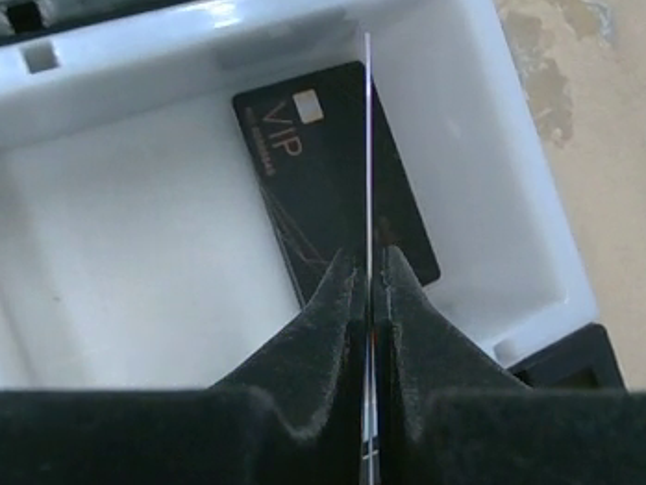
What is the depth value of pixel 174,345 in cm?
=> 25.0 centimetres
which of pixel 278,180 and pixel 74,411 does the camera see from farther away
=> Pixel 278,180
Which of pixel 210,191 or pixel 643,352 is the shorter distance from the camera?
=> Pixel 210,191
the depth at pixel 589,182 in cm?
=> 31.1 centimetres
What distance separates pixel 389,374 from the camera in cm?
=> 8.5 centimetres
